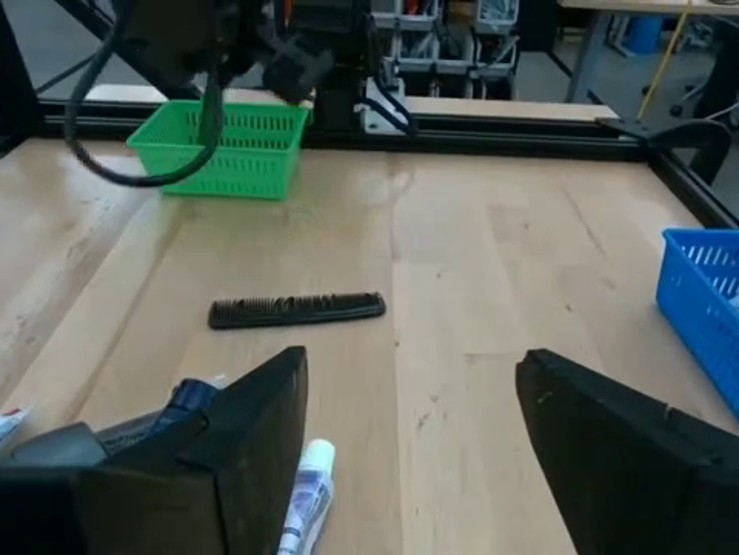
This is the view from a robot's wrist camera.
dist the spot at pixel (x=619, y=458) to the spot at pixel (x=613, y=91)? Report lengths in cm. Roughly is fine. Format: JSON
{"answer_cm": 326}
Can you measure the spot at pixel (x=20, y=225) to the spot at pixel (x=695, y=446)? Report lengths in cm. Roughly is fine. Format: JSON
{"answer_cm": 51}
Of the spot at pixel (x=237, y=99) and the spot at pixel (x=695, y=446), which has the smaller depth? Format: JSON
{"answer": "spot at pixel (x=695, y=446)"}
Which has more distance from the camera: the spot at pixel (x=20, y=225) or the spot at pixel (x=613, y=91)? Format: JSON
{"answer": "spot at pixel (x=613, y=91)"}
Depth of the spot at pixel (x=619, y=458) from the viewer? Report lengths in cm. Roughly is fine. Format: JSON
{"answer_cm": 7}
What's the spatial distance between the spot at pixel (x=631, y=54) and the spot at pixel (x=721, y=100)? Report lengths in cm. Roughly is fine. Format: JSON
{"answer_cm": 137}
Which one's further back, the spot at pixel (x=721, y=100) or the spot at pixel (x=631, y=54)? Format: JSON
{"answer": "spot at pixel (x=631, y=54)"}
